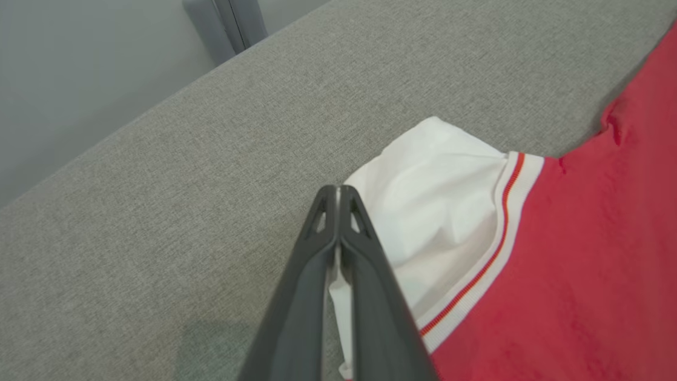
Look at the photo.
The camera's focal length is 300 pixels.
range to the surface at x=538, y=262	15.9 centimetres.
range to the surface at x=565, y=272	15.9 centimetres.
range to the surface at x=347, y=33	22.5 centimetres.
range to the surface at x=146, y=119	19.9 centimetres.
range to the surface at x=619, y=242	16.6 centimetres.
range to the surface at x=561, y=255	16.1 centimetres.
